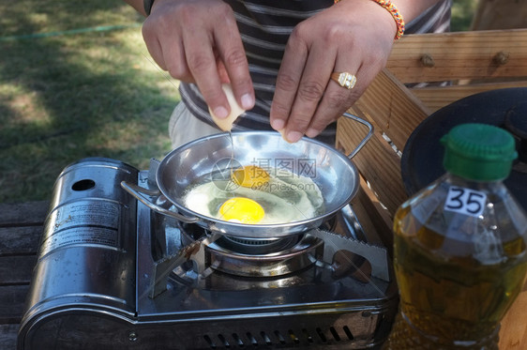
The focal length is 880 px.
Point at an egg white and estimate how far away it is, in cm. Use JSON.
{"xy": [269, 196], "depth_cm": 84.3}
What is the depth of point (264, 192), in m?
0.85
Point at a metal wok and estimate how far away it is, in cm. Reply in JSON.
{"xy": [247, 153], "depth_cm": 89.5}
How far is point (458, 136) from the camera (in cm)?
55.8
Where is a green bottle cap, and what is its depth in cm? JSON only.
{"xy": [478, 152], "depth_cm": 54.8}
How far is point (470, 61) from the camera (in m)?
1.02
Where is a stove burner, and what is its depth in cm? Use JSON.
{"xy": [257, 252], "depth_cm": 76.4}
